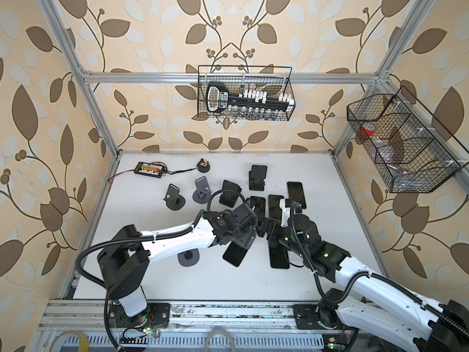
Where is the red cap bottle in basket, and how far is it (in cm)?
(368, 128), 89.5 cm
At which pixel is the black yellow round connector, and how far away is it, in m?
(202, 163), 1.144 m
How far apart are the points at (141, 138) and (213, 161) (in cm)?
39.1
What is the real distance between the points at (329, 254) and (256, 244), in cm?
36.1
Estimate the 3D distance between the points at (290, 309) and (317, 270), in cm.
28.2
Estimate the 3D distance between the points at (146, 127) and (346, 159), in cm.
103.3
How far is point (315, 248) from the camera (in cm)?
60.8
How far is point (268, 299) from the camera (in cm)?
78.6
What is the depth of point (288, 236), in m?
0.678
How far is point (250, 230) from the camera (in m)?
0.731
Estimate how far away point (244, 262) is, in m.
0.871
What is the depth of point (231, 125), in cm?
113.9
